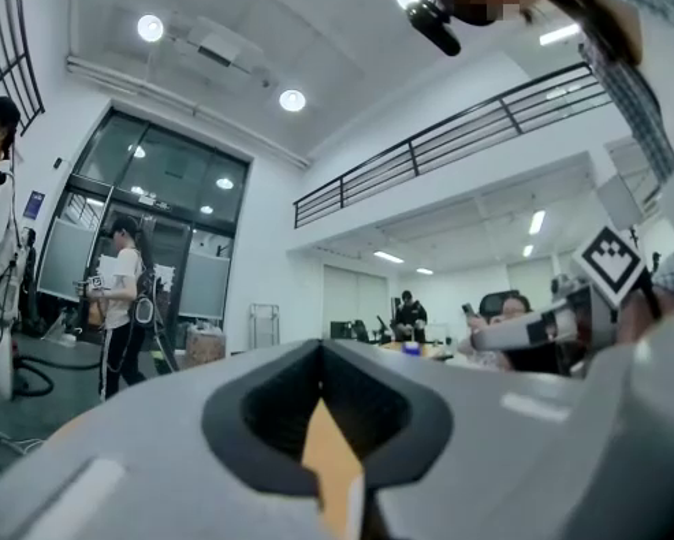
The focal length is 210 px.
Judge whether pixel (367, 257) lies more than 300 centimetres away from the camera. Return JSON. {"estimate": true}
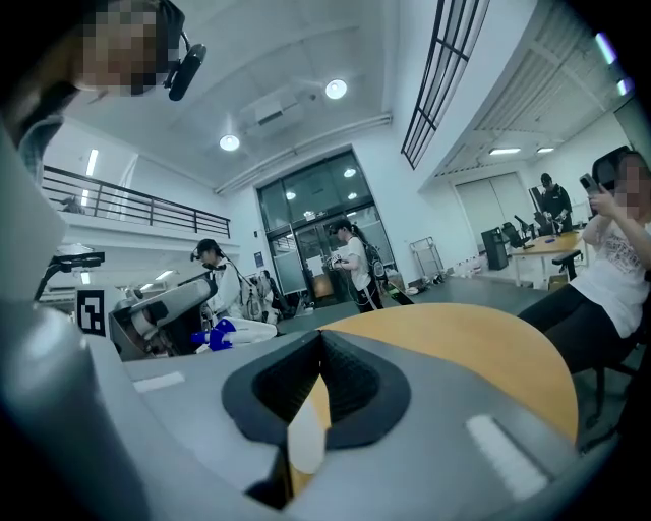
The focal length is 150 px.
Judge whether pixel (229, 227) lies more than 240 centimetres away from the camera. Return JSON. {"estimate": true}
